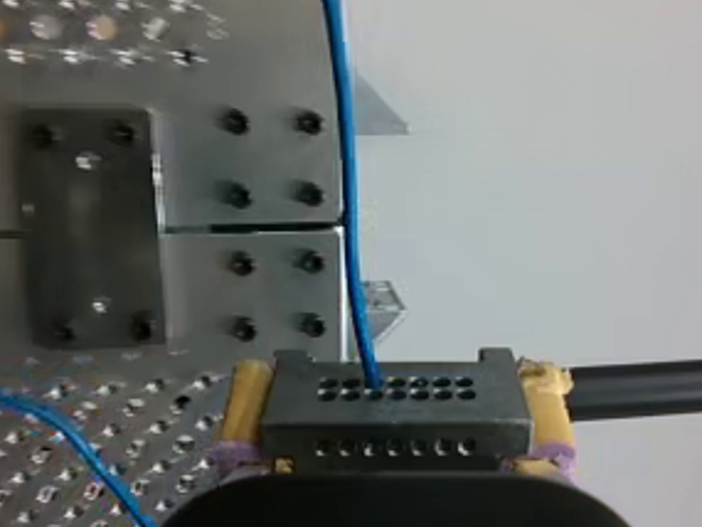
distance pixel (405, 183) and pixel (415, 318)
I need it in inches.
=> 3in
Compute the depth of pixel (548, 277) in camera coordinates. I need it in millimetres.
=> 382mm
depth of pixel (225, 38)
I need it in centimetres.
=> 30cm
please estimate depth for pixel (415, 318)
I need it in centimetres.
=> 38cm
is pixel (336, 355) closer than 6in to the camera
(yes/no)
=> no
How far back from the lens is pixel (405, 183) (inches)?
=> 14in
